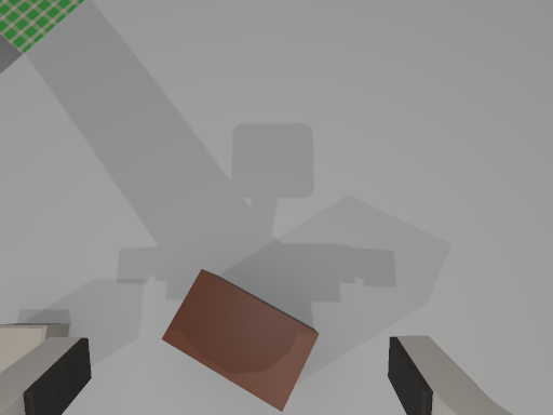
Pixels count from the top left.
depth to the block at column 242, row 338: 16.8 centimetres.
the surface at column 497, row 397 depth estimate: 19.2 centimetres.
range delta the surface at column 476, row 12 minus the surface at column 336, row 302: 4.7 centimetres.
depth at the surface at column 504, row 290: 20.6 centimetres.
